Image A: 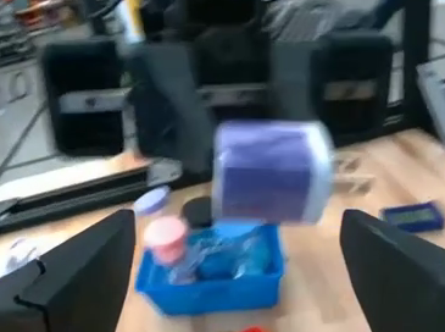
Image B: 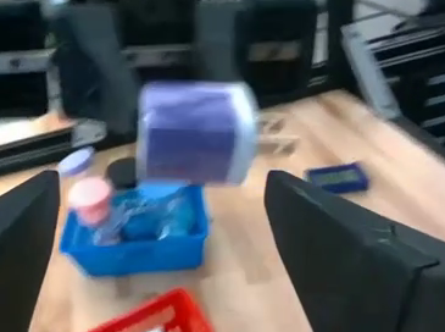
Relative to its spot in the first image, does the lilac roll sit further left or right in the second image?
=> left
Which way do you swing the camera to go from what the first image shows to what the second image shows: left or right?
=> right
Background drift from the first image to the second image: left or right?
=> left
